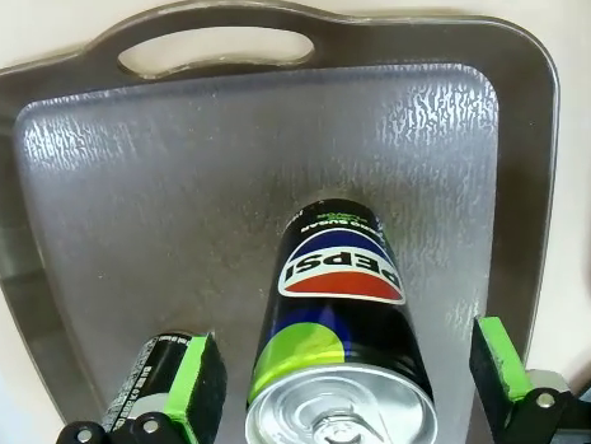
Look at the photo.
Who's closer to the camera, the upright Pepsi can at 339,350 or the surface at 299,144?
the upright Pepsi can at 339,350
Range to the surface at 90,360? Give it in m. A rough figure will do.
0.27m
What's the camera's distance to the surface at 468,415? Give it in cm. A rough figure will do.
26cm
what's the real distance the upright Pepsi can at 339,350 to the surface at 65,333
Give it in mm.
220mm
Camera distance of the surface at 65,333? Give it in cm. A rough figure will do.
26cm
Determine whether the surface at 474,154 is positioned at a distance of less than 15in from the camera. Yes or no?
yes
